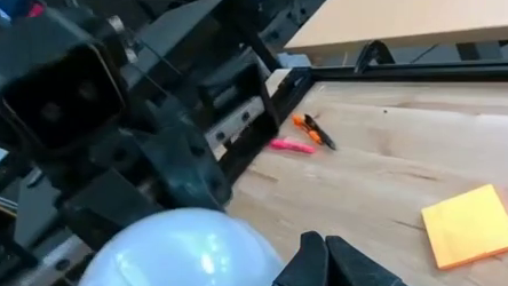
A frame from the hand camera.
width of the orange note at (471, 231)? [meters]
About 0.076 m across.
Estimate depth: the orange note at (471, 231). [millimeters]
Its depth is about 361 mm.
